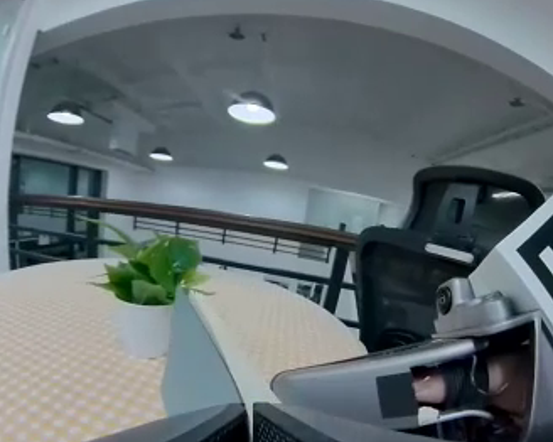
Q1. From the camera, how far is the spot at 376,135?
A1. 470.3 cm.

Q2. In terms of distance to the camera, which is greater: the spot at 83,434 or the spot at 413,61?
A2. The spot at 413,61.

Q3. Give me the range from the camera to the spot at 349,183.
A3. 562.1 cm.

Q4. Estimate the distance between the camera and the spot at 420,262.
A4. 50.4 cm.

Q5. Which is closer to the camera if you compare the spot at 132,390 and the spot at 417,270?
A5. The spot at 132,390.

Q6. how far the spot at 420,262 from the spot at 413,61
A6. 333.1 cm.

